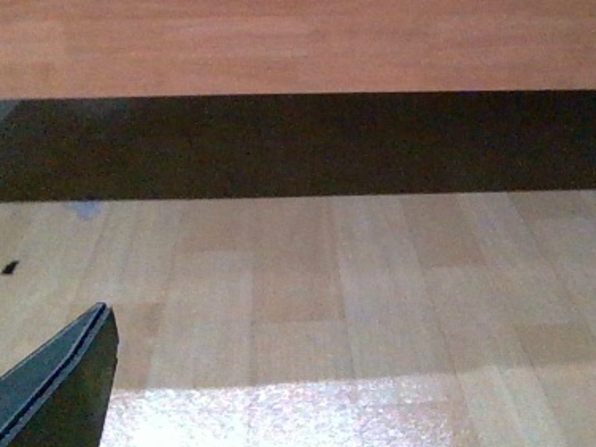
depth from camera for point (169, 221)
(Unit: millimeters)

roughly 1077 millimeters

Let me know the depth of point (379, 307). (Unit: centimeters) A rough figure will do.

roughly 90 centimeters

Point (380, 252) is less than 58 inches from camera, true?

yes

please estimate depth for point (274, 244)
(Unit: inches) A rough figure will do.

roughly 40 inches

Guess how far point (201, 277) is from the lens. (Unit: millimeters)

roughly 961 millimeters

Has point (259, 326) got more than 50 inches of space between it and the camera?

no

